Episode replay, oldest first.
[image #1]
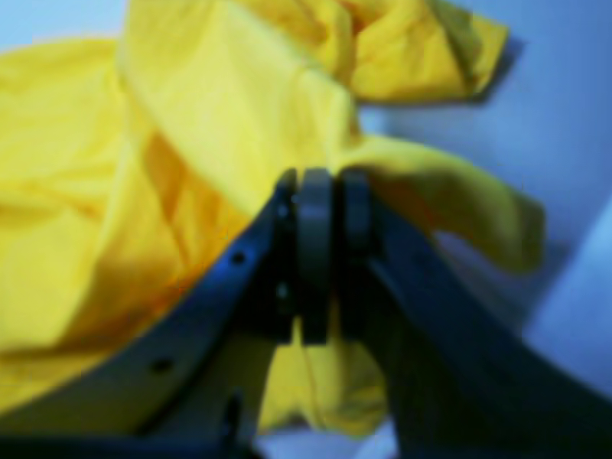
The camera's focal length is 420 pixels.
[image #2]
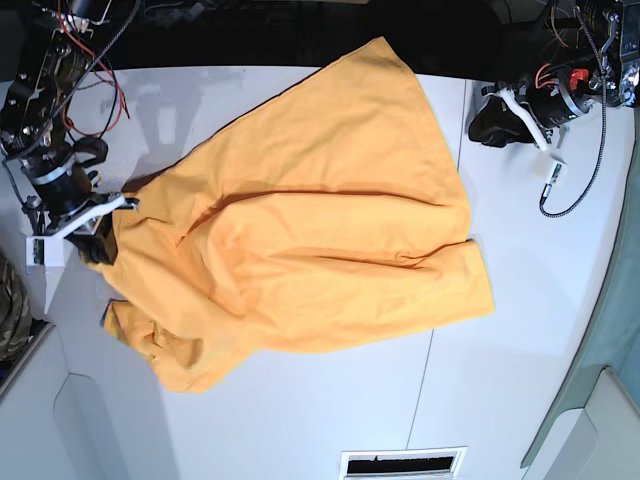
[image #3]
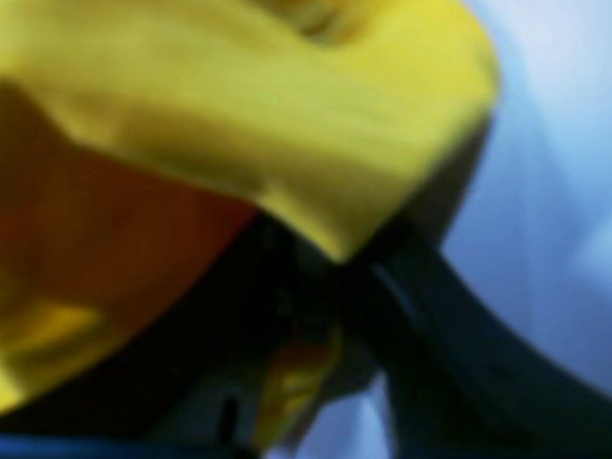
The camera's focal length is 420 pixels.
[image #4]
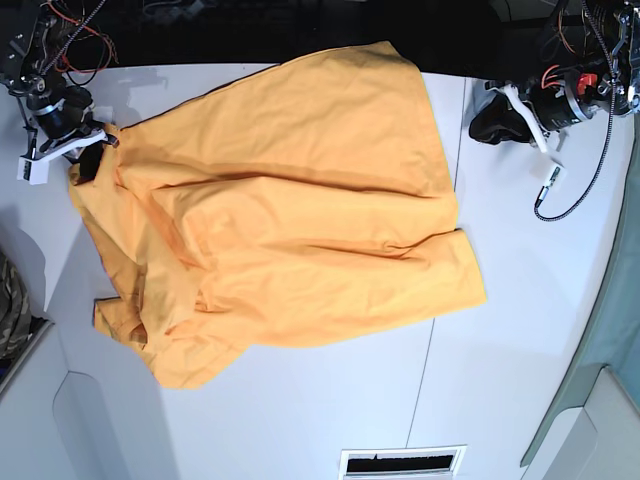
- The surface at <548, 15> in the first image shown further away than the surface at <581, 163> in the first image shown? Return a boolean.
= true
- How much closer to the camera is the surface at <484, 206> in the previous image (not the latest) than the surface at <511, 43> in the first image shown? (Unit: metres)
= 0.15
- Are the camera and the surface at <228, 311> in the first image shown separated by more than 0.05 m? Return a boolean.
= true
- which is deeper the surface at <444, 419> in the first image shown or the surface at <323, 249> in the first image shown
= surface at <323, 249> in the first image shown
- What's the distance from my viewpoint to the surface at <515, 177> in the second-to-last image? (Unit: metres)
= 0.11
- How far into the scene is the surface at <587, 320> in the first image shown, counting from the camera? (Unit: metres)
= 0.20
